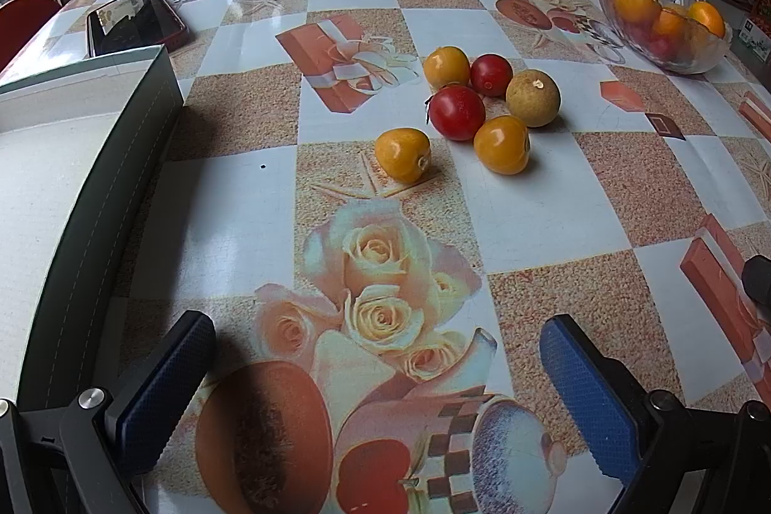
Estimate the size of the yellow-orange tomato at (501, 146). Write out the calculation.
Physical size ≈ 2.2 cm
Edges: (501, 115), (501, 173)
Size in the image = 173 − 115 = 58 px
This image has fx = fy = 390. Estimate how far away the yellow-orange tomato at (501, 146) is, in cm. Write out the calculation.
Distance = focal length × physical size ÷ size in the image = 390 × 2.2 ÷ 58 = 14.8 cm
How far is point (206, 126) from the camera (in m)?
0.169
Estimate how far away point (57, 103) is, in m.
0.168
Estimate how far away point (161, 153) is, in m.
0.157
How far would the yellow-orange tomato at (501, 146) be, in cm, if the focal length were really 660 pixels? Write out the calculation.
Distance = focal length × physical size ÷ size in the image = 660 × 2.2 ÷ 58 = 25.0 cm
